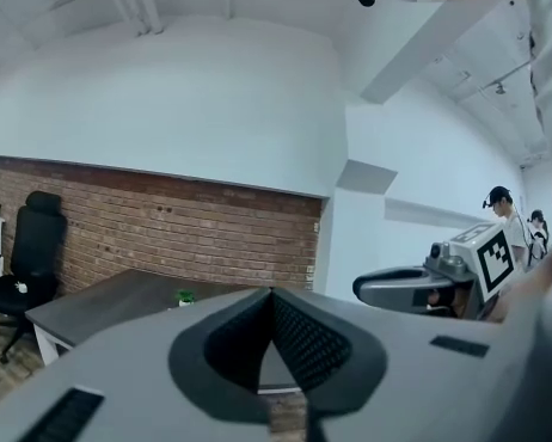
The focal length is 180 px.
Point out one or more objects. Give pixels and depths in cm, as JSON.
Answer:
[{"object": "table", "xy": [117, 296], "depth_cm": 64.8}]

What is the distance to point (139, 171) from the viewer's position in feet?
3.26

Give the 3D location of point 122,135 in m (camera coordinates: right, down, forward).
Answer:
(-1.079, -0.573, 0.930)

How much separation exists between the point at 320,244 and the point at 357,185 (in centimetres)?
47.9

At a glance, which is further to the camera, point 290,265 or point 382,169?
point 290,265

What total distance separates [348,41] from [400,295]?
1900mm

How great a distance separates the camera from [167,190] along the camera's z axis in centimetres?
112.4

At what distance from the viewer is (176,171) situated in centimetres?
100.9

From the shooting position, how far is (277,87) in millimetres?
1144

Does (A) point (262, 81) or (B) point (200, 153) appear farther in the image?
(A) point (262, 81)

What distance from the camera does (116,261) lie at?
1040 millimetres

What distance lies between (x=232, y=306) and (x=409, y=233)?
184.7cm

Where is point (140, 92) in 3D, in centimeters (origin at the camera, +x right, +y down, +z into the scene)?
(-103.0, -95.0, 94.7)

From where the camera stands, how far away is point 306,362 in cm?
8.0

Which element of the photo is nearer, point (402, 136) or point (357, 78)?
point (357, 78)

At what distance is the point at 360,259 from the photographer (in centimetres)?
115.3

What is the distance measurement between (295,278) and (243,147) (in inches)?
38.51

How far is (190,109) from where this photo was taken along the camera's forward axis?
3.360 feet
